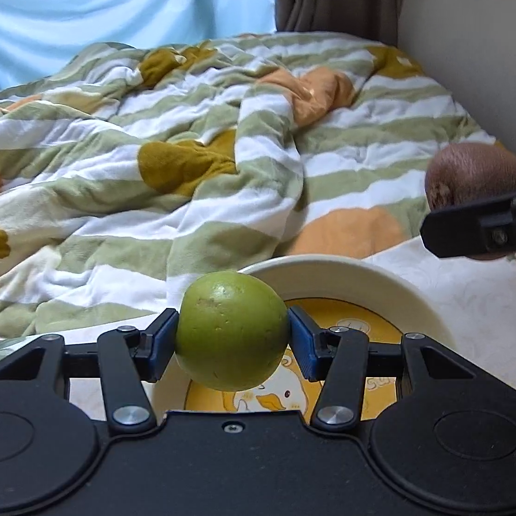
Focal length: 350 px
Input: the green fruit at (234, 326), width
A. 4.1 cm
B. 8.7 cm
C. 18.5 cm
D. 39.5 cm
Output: A
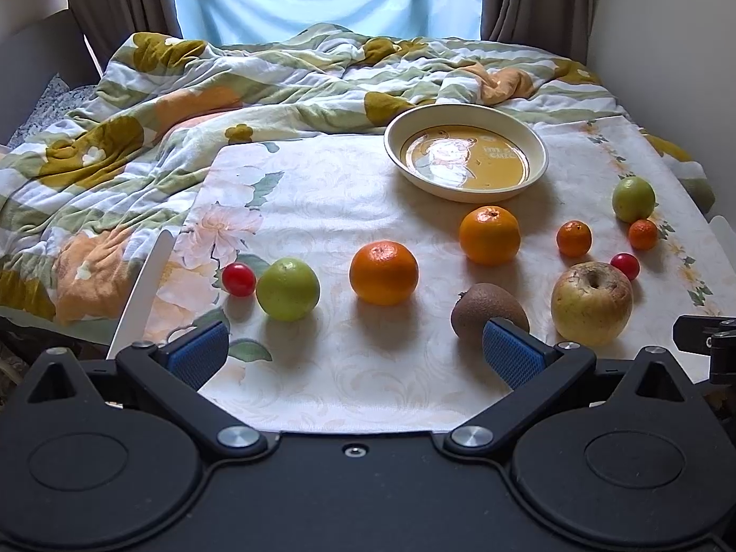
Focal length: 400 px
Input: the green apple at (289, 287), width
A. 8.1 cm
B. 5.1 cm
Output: B
